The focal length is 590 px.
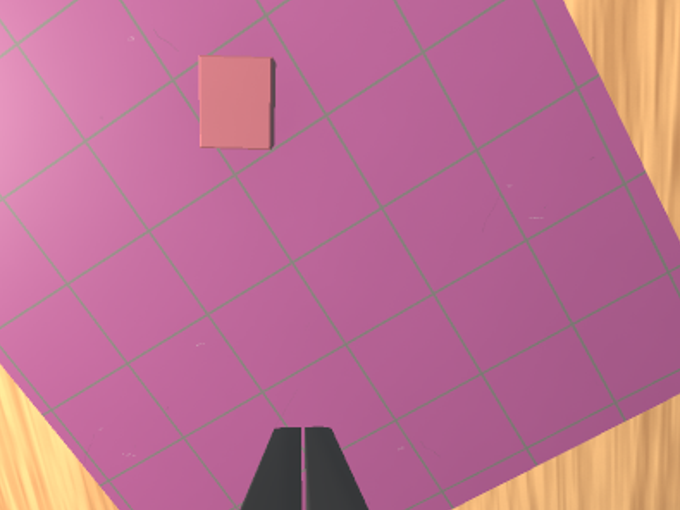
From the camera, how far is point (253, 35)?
0.25 metres

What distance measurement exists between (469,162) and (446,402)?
0.12 metres

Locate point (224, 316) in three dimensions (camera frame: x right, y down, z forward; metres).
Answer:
(-0.056, 0.029, 0.281)

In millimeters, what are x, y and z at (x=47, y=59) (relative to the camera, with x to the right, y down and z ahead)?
(-127, -84, 249)

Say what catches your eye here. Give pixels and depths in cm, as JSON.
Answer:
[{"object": "block", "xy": [236, 102], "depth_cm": 22.9}]

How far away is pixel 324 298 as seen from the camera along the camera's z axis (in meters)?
0.28

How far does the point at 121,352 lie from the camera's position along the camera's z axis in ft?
0.93

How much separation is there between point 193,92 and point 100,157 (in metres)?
0.05

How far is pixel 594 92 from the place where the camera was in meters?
0.27

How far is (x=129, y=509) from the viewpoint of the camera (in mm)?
304

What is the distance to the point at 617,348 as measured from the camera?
297 mm

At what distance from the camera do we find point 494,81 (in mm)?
264

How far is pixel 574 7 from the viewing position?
10.25 inches
